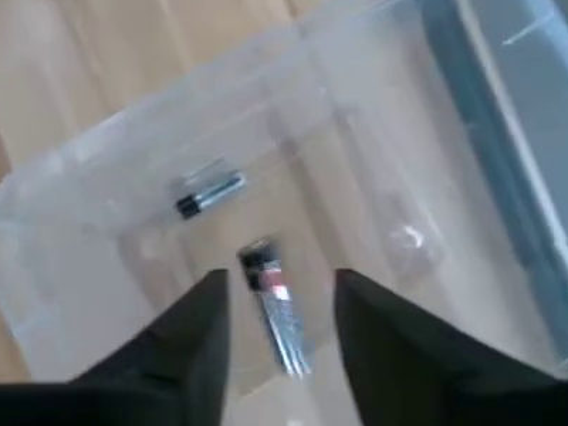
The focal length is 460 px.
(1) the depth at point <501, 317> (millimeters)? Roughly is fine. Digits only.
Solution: 357
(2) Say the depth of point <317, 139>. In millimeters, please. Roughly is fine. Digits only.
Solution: 341
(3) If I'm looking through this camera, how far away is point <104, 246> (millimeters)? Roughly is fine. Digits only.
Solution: 303
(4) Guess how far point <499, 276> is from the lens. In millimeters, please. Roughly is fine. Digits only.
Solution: 360
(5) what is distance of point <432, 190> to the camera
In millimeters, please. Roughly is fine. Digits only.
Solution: 355
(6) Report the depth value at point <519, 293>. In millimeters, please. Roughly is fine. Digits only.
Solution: 361
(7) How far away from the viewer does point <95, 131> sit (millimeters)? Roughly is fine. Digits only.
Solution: 308
